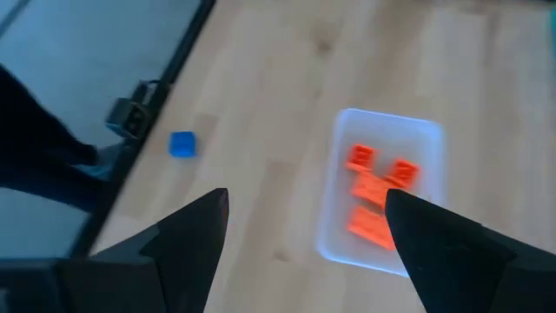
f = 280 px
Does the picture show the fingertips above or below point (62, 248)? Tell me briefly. In the picture, the fingertips are above point (62, 248).
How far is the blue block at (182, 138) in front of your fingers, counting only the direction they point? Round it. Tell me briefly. About 11 in, forward only.
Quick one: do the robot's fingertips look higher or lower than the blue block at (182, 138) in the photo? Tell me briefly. In the photo, the robot's fingertips appear lower than the blue block at (182, 138).
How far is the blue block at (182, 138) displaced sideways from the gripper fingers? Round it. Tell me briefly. Should be 6 in left.
